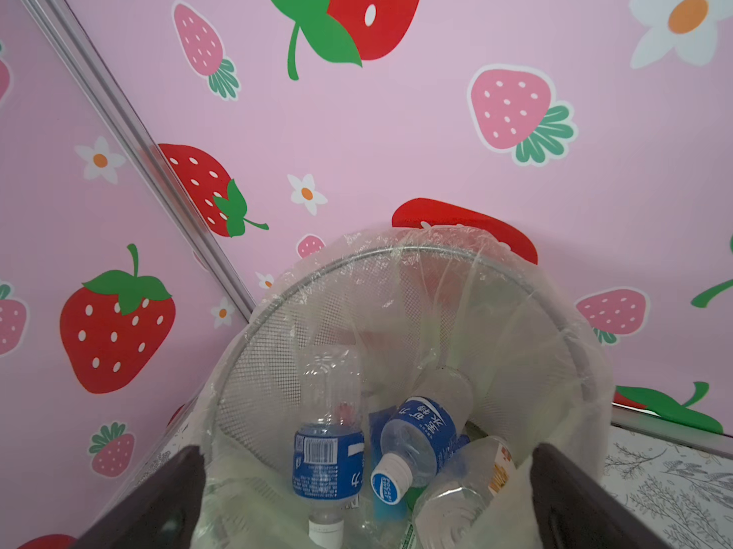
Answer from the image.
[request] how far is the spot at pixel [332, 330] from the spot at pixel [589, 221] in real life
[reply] 27.1cm
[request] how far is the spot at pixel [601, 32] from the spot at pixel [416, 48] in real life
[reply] 13.8cm
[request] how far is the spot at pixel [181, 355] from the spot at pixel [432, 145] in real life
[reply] 59.3cm
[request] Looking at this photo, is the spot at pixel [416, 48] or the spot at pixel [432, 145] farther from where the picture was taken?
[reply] The spot at pixel [432, 145]
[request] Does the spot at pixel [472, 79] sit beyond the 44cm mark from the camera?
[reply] No
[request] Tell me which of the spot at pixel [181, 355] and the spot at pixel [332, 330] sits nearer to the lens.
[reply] The spot at pixel [332, 330]
